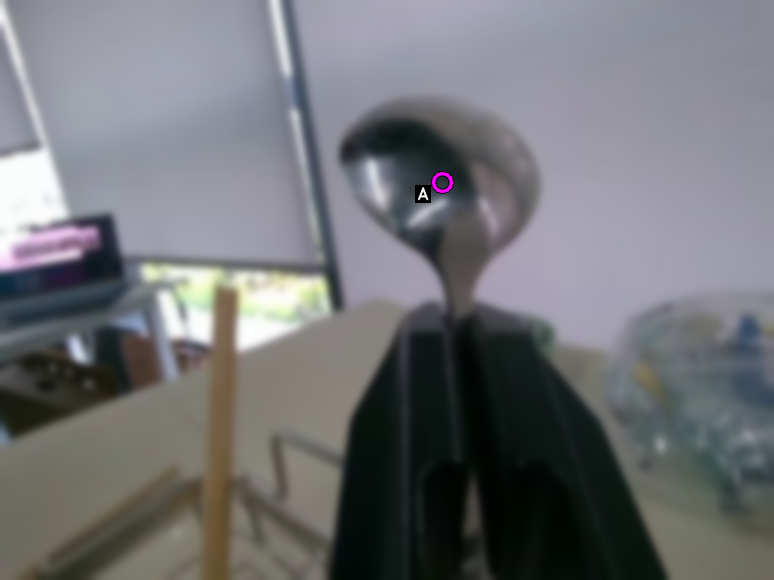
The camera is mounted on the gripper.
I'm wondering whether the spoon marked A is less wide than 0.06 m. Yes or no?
Yes
